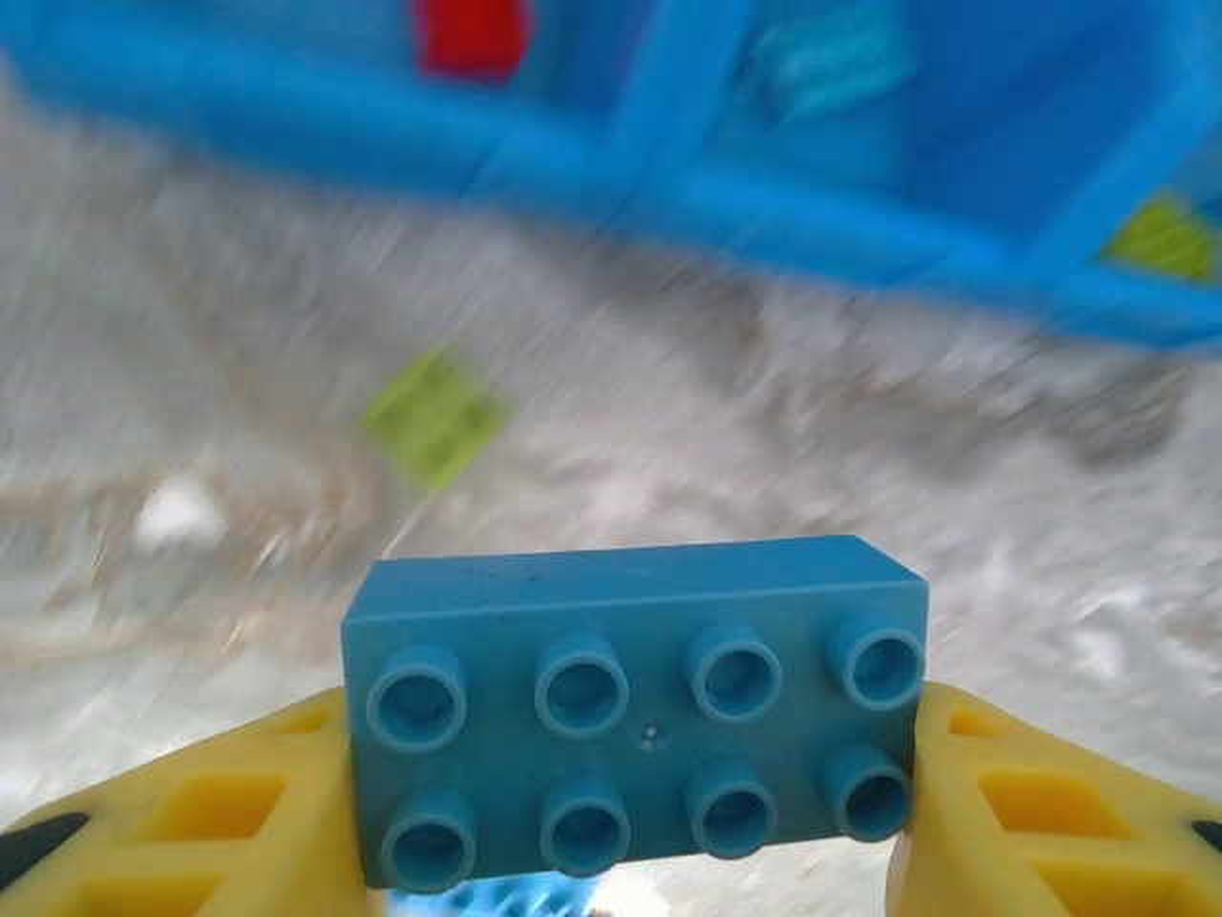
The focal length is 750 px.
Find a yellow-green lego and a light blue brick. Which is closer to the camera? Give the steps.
Yellow-green lego: pixel (434, 419), depth ~ 21.8 cm
Light blue brick: pixel (583, 711), depth ~ 7.7 cm
Compare the depths: 7.7 < 21.8
Answer: light blue brick
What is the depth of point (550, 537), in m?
0.246
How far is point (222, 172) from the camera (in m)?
0.223
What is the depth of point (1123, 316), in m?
0.296
